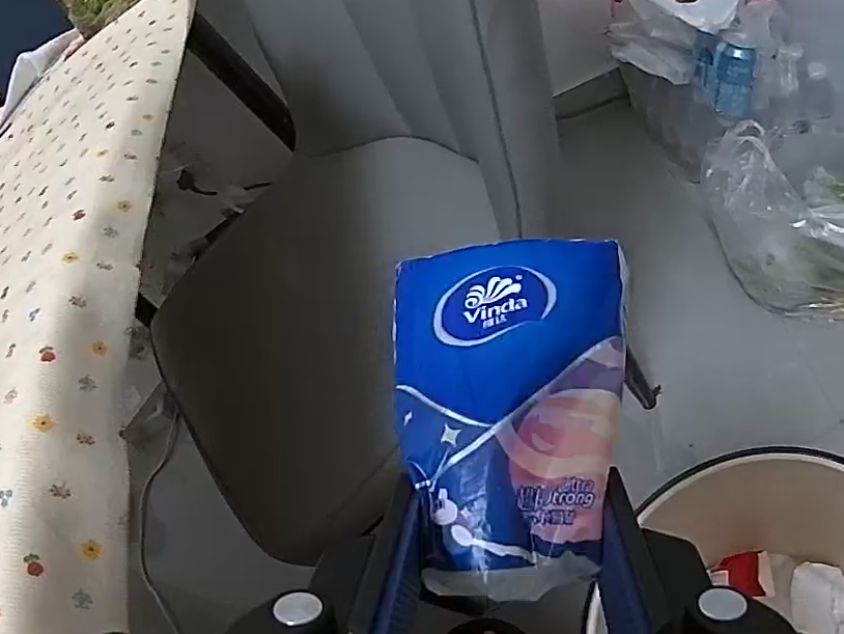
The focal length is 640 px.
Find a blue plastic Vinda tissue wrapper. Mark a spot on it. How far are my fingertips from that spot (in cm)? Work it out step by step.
Where the fingertips would meet: pixel (508, 500), depth ≈ 12.9 cm
Blue plastic Vinda tissue wrapper: pixel (505, 336), depth ≈ 12.2 cm
Forward = object depth - fingertip depth = 12.2 - 12.9 = -0.7 cm
Right of the fingertips ≈ -0.1 cm
Down from the fingertips ≈ -3.4 cm
Distance = sqrt(forward^2 + right^2 + down^2) = sqrt((-0.7)^2 + (-0.1)^2 + (-3.4)^2) = 3.5 cm
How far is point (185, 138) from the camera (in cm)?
106.0
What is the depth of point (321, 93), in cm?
66.4
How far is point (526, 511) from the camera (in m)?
0.111
